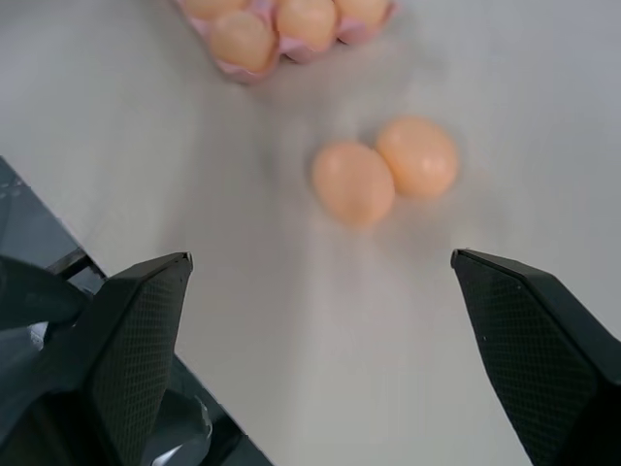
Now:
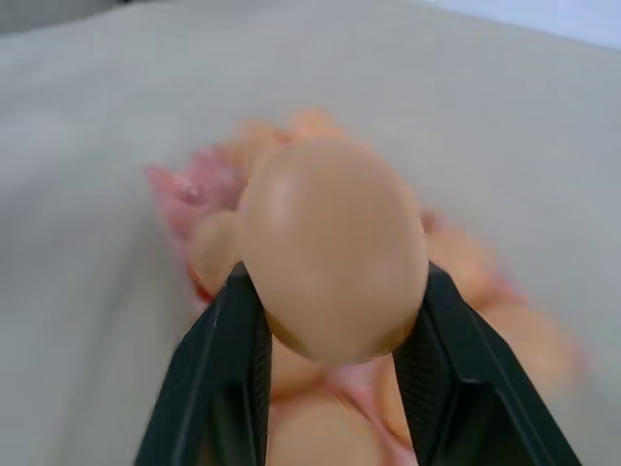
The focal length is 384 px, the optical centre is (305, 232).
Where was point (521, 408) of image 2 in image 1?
on the gripper
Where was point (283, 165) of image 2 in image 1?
moved
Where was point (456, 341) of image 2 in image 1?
on the gripper
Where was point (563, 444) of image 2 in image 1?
on the gripper
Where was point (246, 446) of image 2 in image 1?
on the gripper
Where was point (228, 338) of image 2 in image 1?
on the gripper
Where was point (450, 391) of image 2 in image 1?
on the gripper
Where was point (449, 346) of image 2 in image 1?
on the gripper
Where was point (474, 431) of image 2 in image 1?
on the gripper
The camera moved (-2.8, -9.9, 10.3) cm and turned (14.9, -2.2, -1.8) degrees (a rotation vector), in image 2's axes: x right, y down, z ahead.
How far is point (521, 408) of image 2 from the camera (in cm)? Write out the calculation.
Same point in image 1: it moves with the camera, so can't triangulate
Depth by eye ≈ 5.6 cm
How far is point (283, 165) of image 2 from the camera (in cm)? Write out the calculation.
Same point in image 1: it moved, so can't triangulate
Depth by eye ≈ 7.4 cm
